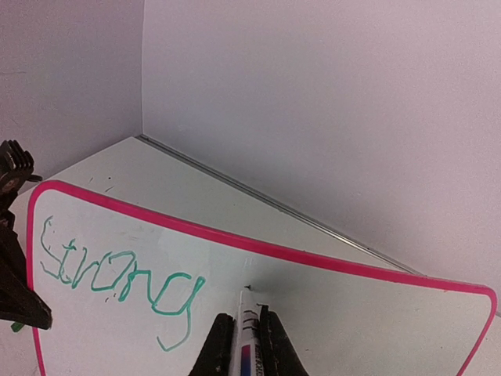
sideways offset the short green stroke vs gripper
Measure in millimeters. Don't use digits.
=> Left: one hundred thirty-five millimetres
Work out how far the gripper fingertips are from the marker seen at (246, 363). Measure in millimeters. Don't use digits.
=> Thirty-three millimetres
tool tip to the whiteboard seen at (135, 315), distance please
Measure in millimeters. Don't use digits.
=> One hundred millimetres
How much reach is still needed along the approach axis to get level with the short green stroke (millimeters)? Don't use digits.
=> Fifty-one millimetres
